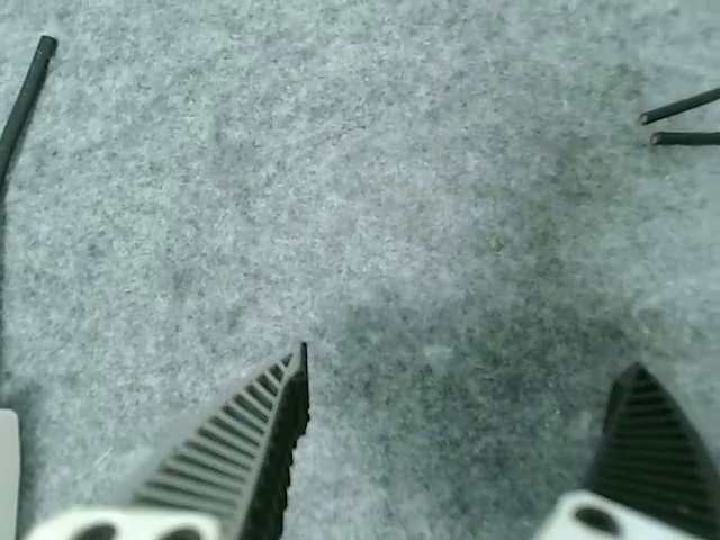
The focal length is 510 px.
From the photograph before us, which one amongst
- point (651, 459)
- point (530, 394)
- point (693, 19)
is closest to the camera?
point (651, 459)

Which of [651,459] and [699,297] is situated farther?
[699,297]

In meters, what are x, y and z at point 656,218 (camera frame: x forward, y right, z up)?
(0.156, 0.091, 0.016)

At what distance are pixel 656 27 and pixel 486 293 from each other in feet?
0.355

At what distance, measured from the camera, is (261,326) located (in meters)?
0.161

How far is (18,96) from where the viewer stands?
0.611 ft

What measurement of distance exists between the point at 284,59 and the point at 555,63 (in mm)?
93

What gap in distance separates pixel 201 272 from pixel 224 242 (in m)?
0.012

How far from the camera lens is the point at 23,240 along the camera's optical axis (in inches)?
6.95

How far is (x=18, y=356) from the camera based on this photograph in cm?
16.8

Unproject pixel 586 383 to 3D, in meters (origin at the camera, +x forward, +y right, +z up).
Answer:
(0.147, 0.066, -0.032)

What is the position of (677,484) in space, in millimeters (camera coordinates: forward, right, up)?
(79, 50, -33)

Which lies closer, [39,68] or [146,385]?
[146,385]

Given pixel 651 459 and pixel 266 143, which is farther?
pixel 266 143

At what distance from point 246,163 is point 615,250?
12.2 centimetres

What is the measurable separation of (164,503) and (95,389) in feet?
0.329

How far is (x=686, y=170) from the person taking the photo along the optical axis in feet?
0.518

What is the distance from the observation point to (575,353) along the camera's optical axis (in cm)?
15.0

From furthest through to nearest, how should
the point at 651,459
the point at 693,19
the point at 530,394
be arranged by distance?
1. the point at 693,19
2. the point at 530,394
3. the point at 651,459

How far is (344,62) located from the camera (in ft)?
0.584

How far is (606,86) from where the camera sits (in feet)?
0.548

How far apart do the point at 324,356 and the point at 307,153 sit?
0.068m

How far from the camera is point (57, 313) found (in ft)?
0.557
